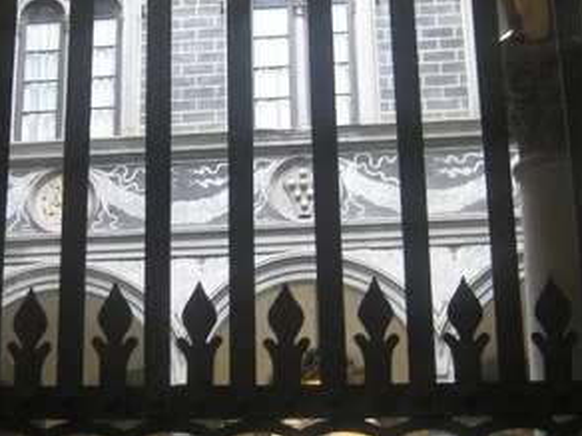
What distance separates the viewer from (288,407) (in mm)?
2278

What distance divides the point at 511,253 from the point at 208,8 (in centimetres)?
1323

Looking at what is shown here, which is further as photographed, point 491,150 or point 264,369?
point 264,369

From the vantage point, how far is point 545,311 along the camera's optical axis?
90.3 inches

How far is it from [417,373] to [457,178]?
1210cm

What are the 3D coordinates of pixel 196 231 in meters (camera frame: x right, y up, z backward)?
(-1.07, -0.16, -14.32)

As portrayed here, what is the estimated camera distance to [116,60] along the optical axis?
14.9m

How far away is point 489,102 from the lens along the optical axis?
8.11ft

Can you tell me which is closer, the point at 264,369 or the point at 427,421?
the point at 427,421

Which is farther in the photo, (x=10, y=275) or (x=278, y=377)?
(x=10, y=275)

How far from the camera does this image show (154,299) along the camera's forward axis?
241cm

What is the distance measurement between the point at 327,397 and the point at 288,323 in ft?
0.49

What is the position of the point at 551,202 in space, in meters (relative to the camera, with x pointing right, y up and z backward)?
(1.51, 0.09, -7.43)

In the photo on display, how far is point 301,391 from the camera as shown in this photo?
2.28 metres

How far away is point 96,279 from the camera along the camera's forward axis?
1386 centimetres

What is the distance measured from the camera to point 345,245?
14.4 metres

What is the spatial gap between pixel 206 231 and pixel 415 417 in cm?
1207

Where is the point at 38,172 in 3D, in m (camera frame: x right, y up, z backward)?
(-2.93, 0.53, -14.60)

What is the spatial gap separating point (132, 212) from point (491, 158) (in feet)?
40.3

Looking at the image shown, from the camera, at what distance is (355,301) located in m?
14.3

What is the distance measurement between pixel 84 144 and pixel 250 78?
362 millimetres
